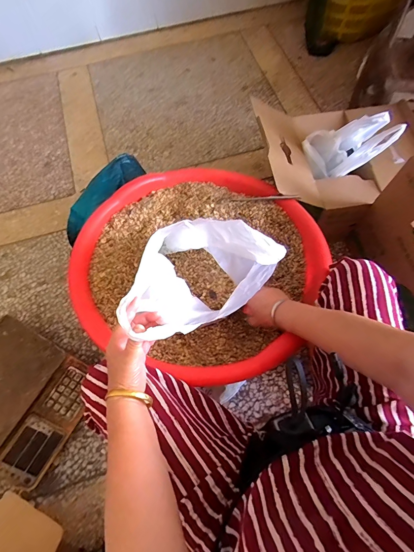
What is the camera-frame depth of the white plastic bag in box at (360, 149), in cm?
89.7
